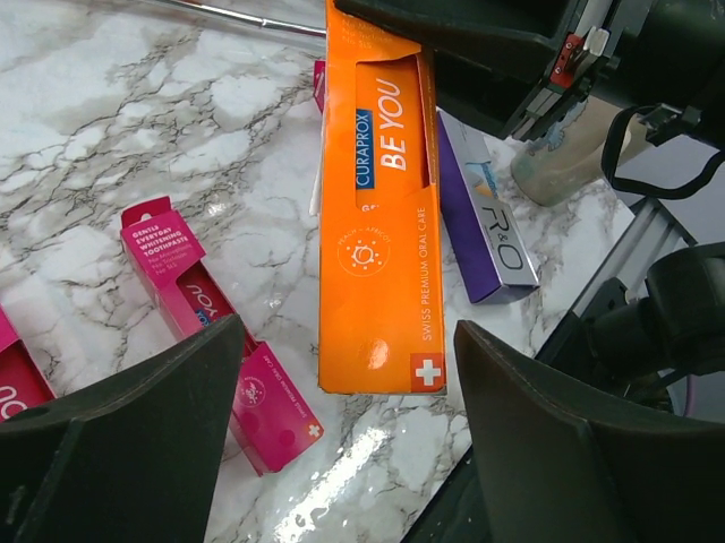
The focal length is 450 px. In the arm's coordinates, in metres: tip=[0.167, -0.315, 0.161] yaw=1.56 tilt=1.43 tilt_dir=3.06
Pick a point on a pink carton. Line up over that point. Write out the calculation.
Pink carton: pixel (273, 424)
Going straight down, the gripper lands at: (346, 332)
Offset right in the picture ≈ 0.006 m (measured in the arm's xy plane; from this camera angle, the point appears left of the landing spot)
Offset up in the picture ≈ -0.007 m
Picture right, in the arm's axes = (cos(yaw), sin(yaw)) = (cos(1.56), sin(1.56)) = (0.011, 1.000)
Picture up, in the arm's axes = (-sin(yaw), cos(yaw)) = (-1.000, 0.011)
Move = offset right × picture right + offset up × picture up = 0.006 × (0.011, 1.000) + (-0.007) × (-1.000, 0.011) = (0.007, 0.006) m
Goal = tip + move = (0.167, -0.315) + (0.007, 0.006) = (0.174, -0.309) m
Length of the move = √(0.007² + 0.006²) = 0.009 m
Lined up before moving (within 0.02 m)? 0.009 < 0.02, so yes
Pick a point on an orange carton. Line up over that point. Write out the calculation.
Orange carton: pixel (381, 289)
Going straight down, the gripper lands at: (346, 332)
Offset right in the picture ≈ -0.001 m
Offset up in the picture ≈ 0.001 m
Picture right, in the arm's axes = (cos(yaw), sin(yaw)) = (cos(1.56), sin(1.56)) = (0.011, 1.000)
Picture up, in the arm's axes = (-sin(yaw), cos(yaw)) = (-1.000, 0.011)
Move = offset right × picture right + offset up × picture up = -0.001 × (0.011, 1.000) + 0.001 × (-1.000, 0.011) = (-0.001, -0.001) m
Goal = tip + move = (0.167, -0.315) + (-0.001, -0.001) = (0.166, -0.316) m
Length of the move = √((-0.001)² + (-0.001)²) = 0.001 m
Lined up before moving (within 0.02 m)? 0.001 < 0.02, so yes
